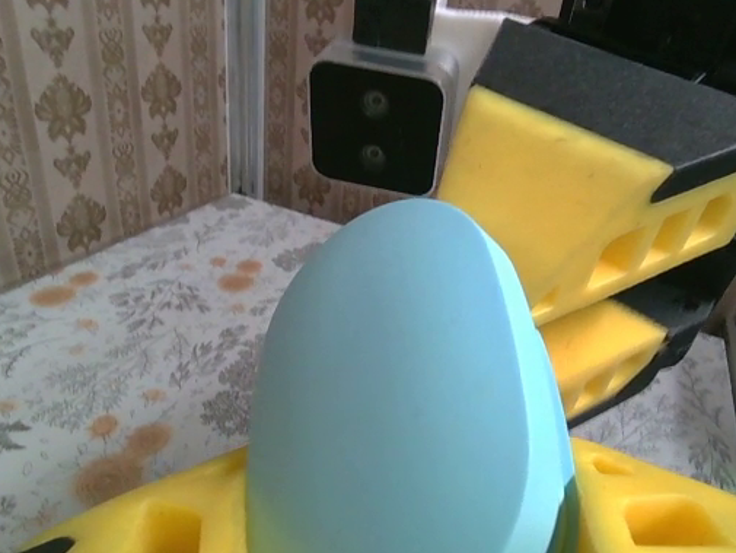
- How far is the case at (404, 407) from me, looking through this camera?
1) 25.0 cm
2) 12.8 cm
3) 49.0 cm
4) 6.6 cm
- 4)
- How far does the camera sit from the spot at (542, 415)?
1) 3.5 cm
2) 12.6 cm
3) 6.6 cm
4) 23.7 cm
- 3)
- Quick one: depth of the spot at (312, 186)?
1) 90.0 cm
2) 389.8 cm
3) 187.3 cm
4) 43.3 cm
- 1)
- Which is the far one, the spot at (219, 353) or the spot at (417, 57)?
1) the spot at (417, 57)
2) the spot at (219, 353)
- 2)
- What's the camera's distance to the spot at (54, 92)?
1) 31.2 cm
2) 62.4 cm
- 2)
